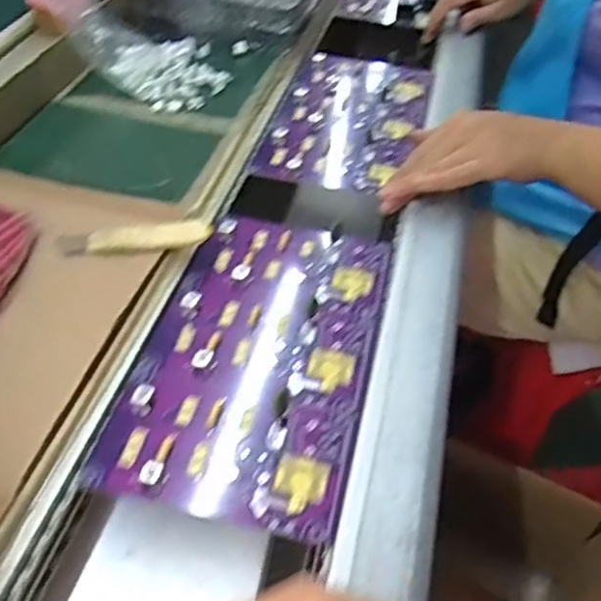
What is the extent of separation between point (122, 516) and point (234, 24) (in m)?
0.55

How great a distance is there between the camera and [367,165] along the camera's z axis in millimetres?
625

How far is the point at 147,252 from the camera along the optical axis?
483 millimetres

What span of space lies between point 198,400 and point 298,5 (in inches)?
19.73

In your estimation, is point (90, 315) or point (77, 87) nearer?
point (90, 315)

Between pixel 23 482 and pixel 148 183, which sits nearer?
pixel 23 482

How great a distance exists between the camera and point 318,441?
15.55 inches

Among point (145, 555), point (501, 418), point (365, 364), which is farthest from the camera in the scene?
point (501, 418)

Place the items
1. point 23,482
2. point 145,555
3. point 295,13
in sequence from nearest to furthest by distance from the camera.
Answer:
point 23,482
point 145,555
point 295,13

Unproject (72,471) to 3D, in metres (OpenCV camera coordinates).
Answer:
(-0.124, 0.093, 0.372)

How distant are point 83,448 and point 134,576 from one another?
3.05 inches

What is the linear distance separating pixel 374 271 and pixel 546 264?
364mm

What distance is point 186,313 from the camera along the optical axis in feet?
1.51

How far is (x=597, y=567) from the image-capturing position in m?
1.00

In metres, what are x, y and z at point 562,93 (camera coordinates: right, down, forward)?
(0.281, -0.222, 0.721)

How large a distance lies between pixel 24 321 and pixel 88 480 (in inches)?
5.13

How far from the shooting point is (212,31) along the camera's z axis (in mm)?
742

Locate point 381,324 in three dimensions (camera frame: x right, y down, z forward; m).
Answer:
(0.055, 0.016, 0.461)

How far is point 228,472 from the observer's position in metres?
0.38

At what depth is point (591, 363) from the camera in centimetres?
90.2

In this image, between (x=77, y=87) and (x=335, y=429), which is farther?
(x=77, y=87)

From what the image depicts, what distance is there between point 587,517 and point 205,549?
2.499ft

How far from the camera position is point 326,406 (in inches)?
16.32
